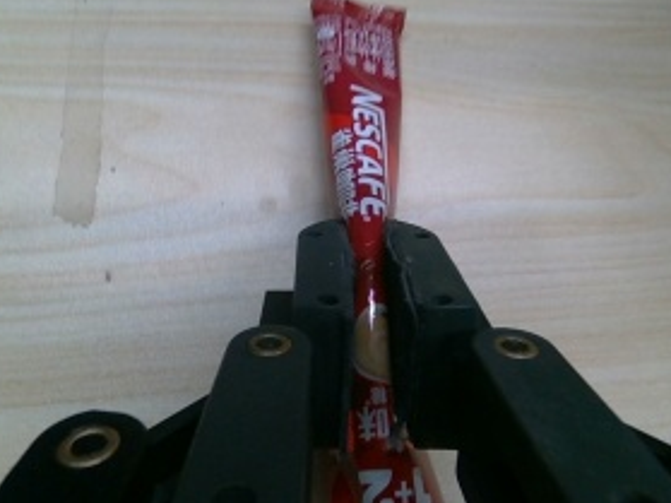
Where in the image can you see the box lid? not in frame
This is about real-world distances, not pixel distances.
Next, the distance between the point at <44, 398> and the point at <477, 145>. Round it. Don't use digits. twelve centimetres
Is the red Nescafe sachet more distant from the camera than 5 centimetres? yep
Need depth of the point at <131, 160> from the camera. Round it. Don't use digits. twelve centimetres
